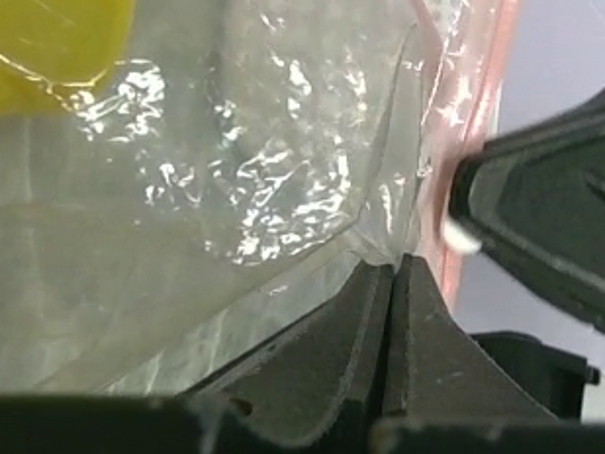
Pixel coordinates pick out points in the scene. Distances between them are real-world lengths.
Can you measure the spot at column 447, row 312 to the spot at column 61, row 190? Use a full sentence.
The straight-line distance between the spot at column 447, row 312 and the spot at column 61, row 190 is 162 mm.
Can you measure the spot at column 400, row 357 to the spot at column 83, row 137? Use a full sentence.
The straight-line distance between the spot at column 400, row 357 and the spot at column 83, row 137 is 178 mm.
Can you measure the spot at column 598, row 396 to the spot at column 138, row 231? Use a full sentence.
The straight-line distance between the spot at column 598, row 396 and the spot at column 138, row 231 is 294 mm.
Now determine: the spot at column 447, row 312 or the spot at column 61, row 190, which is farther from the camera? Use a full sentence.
Of the spot at column 447, row 312 and the spot at column 61, row 190, the one farther from the camera is the spot at column 61, row 190.
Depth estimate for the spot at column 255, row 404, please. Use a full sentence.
Seen from the camera, the spot at column 255, row 404 lies at a depth of 78 mm.
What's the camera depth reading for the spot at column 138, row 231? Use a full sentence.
From the lens, the spot at column 138, row 231 is about 280 mm away.
